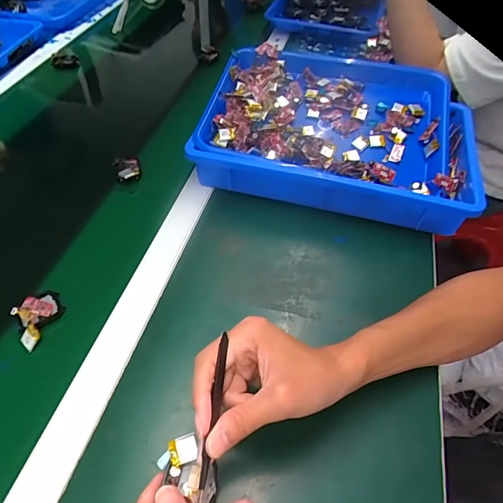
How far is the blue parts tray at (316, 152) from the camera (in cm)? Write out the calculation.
Edges: (187, 141), (485, 202)
Real span ≈ 43.9 cm
Span in the image = √((485 - 187)² + (202 - 141)²) = 304 px
Focal length ≈ 410 px
Distance = focal length × real span / span in the image = 410 × 43.9 / 304 = 59.2 cm
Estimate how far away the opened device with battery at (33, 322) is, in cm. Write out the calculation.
Edges: (58, 294), (20, 341)
Real span ≈ 6.3 cm
Span in the image = √((58 - 20)² + (341 - 294)²) = 60 px
Distance = focal length × real span / span in the image = 410 × 6.3 / 60 = 43.0 cm
